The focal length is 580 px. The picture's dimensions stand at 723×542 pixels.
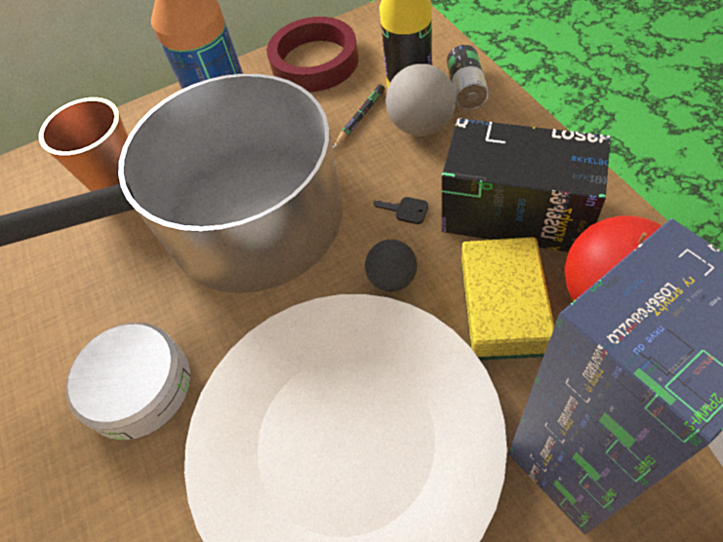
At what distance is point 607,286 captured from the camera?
23.2cm

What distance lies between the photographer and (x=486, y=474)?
15.10 inches

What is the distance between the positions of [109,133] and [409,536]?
404 millimetres

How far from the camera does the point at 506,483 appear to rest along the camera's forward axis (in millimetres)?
394

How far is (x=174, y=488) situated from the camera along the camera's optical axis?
0.419m

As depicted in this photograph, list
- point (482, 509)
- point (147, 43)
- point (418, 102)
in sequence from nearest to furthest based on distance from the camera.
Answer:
point (482, 509), point (418, 102), point (147, 43)

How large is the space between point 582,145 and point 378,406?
255 mm

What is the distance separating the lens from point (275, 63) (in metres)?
0.624

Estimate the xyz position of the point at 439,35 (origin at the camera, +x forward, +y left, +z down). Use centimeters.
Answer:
(65.7, -8.9, -26.8)

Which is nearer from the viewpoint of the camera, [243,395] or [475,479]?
[475,479]

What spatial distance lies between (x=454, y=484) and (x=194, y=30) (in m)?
0.442

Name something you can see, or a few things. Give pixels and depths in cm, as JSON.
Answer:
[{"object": "cup", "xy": [83, 133], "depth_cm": 55.4}, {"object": "box", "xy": [523, 182], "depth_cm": 43.5}]

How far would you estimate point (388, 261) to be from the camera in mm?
452

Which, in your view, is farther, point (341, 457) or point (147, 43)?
point (147, 43)

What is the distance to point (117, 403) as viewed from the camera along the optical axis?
42.1 cm

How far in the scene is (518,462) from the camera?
39.5 cm

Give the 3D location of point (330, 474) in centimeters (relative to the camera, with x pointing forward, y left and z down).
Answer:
(40.7, 2.2, 14.2)

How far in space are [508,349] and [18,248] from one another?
461mm
